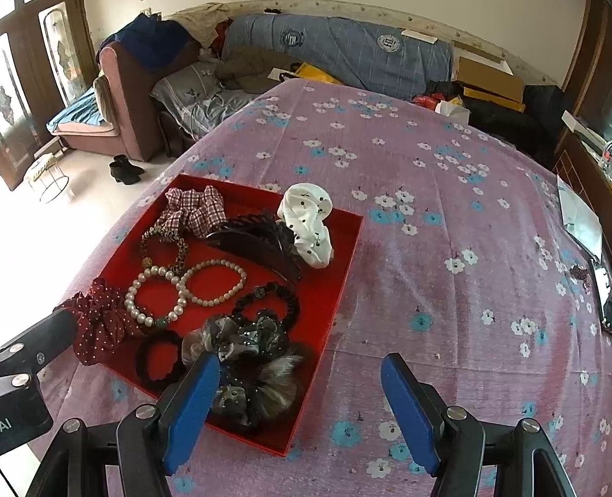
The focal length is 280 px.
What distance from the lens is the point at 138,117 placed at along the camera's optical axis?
4.502 feet

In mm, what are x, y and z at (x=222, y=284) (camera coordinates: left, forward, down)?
(82, 263, 34)

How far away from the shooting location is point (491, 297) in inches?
10.86

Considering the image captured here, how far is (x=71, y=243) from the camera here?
1.25 m

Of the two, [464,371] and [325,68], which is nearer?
[464,371]

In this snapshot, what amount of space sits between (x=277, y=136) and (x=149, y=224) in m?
0.26

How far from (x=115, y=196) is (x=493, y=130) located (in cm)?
213.1

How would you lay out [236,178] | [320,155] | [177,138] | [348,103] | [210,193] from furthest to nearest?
[177,138]
[348,103]
[320,155]
[236,178]
[210,193]

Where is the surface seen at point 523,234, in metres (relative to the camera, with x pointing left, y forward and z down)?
(-0.349, 0.347, -0.034)

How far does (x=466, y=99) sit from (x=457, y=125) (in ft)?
2.29

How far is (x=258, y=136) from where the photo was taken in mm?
437

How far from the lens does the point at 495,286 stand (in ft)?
0.94

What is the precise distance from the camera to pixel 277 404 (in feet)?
0.57

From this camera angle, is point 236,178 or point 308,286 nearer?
point 308,286

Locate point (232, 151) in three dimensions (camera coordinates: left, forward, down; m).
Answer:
(0.112, 0.404, -0.154)

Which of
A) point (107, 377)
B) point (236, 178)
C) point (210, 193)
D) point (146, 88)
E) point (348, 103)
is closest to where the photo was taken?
point (107, 377)

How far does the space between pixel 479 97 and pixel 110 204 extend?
6.902 ft

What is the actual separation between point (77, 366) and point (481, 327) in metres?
0.44

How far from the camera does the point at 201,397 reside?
0.08 metres

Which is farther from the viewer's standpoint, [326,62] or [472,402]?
[326,62]

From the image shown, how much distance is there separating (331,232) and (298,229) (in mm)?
84

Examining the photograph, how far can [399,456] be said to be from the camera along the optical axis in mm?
174

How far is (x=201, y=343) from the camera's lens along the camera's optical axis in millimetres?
200
